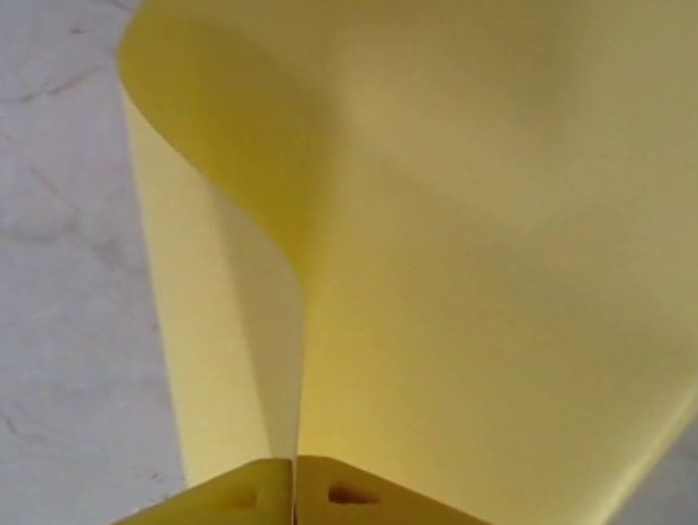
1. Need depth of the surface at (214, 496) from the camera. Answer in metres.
0.081 meters
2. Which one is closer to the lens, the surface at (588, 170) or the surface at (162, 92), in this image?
The surface at (588, 170)
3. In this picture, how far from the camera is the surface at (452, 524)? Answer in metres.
0.076 meters
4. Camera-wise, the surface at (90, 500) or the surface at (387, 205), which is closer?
The surface at (387, 205)
